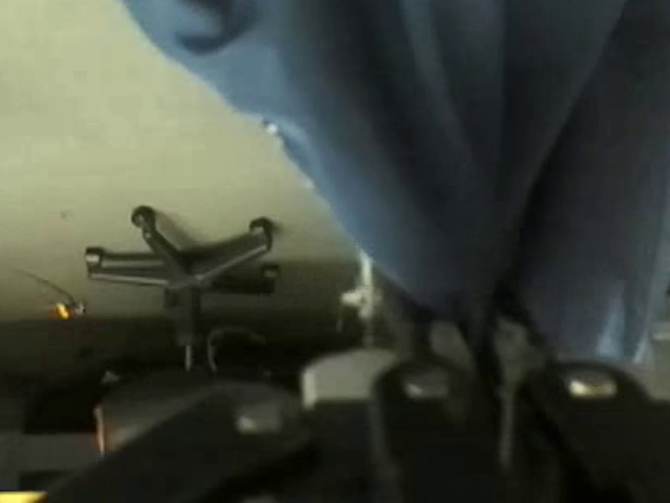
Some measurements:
[request] depth from camera for the spot at pixel (272, 295)
[reply] 12.0 feet
[request] depth from camera for the spot at pixel (529, 384)
[reply] 0.4 feet
[request] depth from camera for the spot at pixel (5, 194)
[reply] 9.9 feet
[request] depth from camera for the spot at pixel (115, 241)
[reply] 10.8 feet
